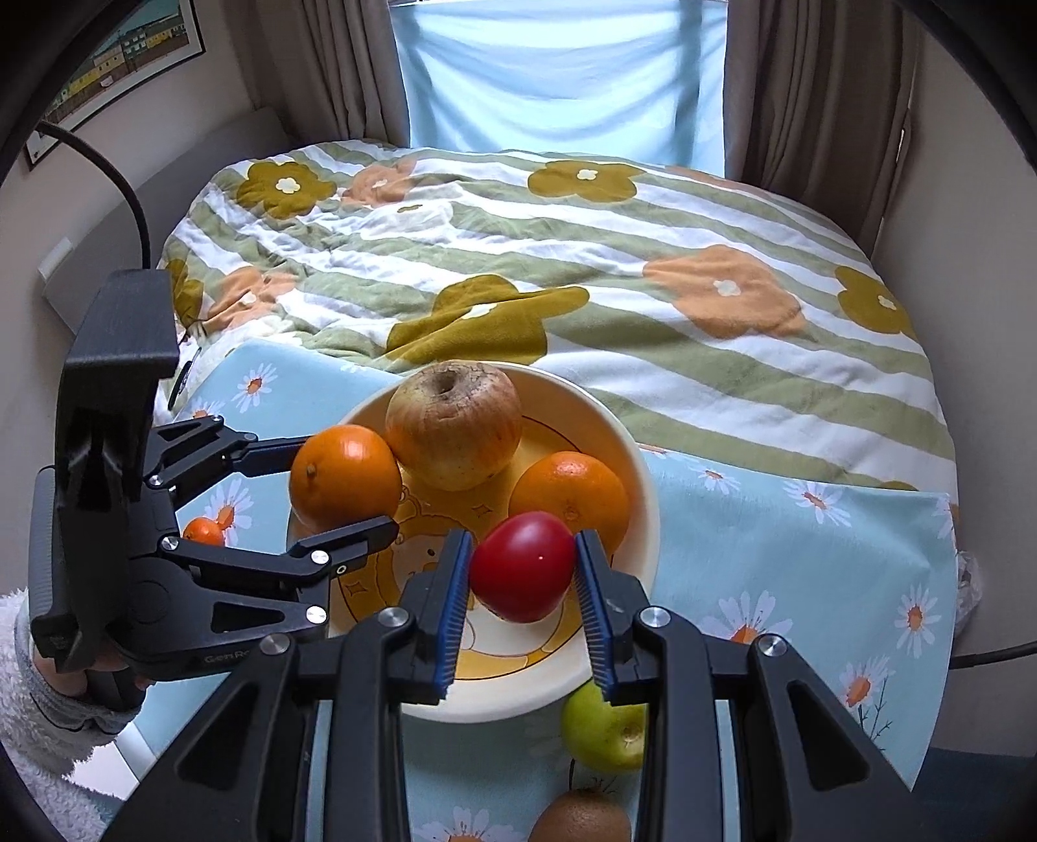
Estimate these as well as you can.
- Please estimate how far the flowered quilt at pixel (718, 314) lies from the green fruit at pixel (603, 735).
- About 57.1 centimetres, straight-line.
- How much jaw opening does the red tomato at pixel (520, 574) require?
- About 2.7 centimetres, judging by the image.
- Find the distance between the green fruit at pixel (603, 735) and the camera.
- I'd estimate 12.4 centimetres.
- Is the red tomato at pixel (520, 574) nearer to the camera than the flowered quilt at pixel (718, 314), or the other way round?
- The red tomato is in front.
